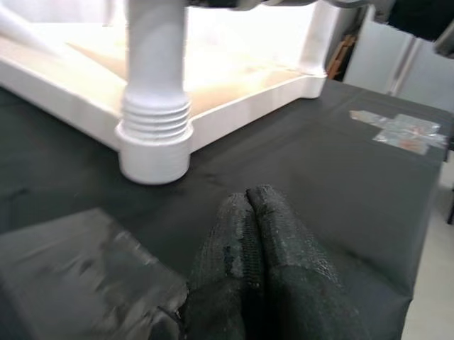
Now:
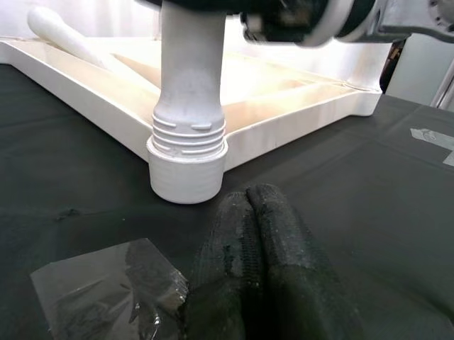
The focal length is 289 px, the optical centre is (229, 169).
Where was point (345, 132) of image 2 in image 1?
[295, 115]
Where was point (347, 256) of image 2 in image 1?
hidden
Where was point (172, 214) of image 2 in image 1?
[145, 193]
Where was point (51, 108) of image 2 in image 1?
[6, 99]
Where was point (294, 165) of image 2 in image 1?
[250, 145]
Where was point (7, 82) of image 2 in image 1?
out of view
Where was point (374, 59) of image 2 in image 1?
[317, 48]
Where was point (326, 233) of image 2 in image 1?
hidden
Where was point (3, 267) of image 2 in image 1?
out of view
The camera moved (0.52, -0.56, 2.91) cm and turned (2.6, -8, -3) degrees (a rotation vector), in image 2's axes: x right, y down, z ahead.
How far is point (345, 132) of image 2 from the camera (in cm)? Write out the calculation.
Match in image 1: (295, 115)
Lens distortion: small
Without the rotation = (295, 115) rotated by (-2.6, 8, 3) degrees = (341, 131)
Parallax in x = 341 - 345 = -4 px, too small to triangulate
Estimated depth ~ 38.4 cm
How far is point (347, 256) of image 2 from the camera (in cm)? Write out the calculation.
Match in image 1: hidden, so can't triangulate
Estimated depth ~ 18.7 cm
